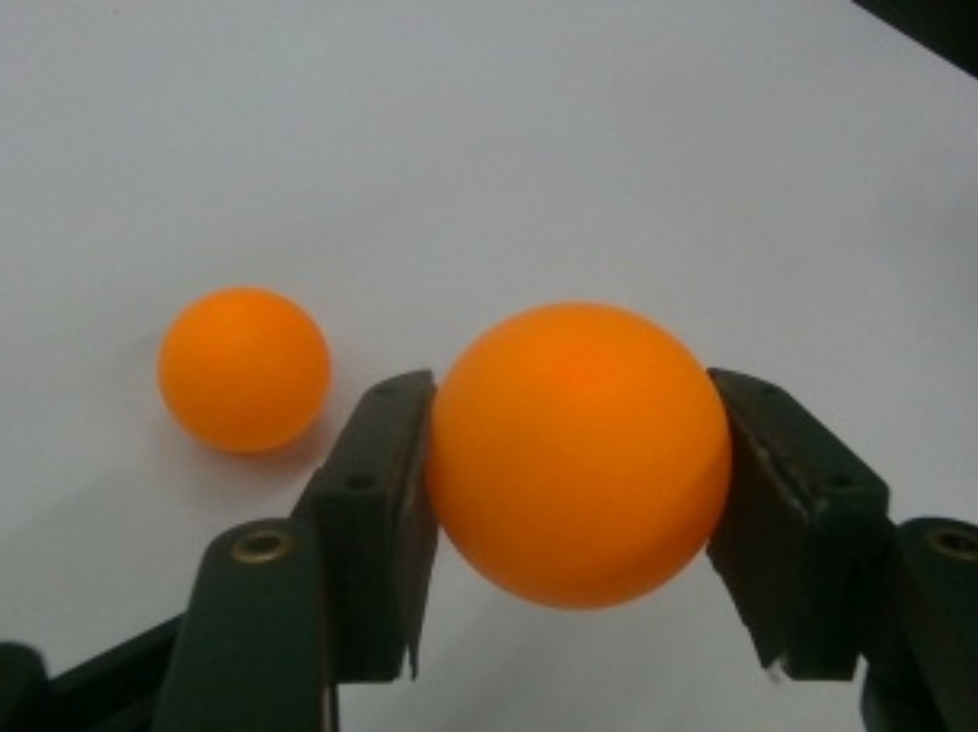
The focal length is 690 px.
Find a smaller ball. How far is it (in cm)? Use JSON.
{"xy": [241, 366], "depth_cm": 15.4}
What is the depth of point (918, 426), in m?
0.238
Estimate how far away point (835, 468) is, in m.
0.064
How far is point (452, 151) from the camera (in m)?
0.262
